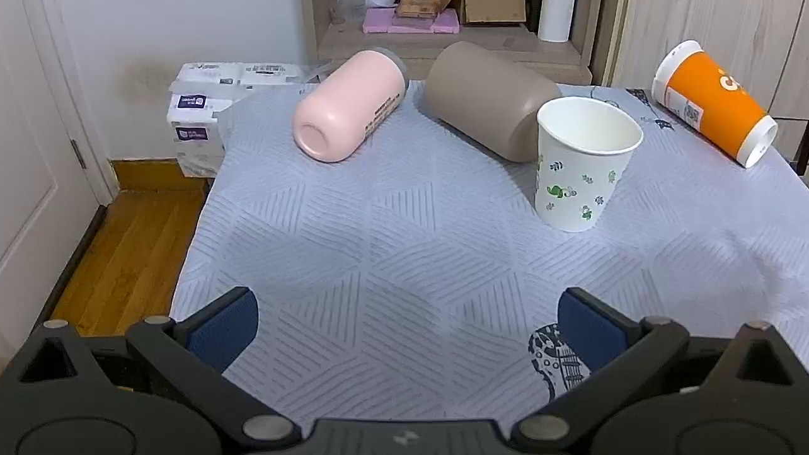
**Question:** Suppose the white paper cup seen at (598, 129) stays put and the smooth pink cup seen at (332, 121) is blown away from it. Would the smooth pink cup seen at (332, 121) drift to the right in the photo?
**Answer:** no

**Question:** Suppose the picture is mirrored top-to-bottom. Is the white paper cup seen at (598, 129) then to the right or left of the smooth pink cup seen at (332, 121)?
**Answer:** right

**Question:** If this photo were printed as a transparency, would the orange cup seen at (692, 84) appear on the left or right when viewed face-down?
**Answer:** left

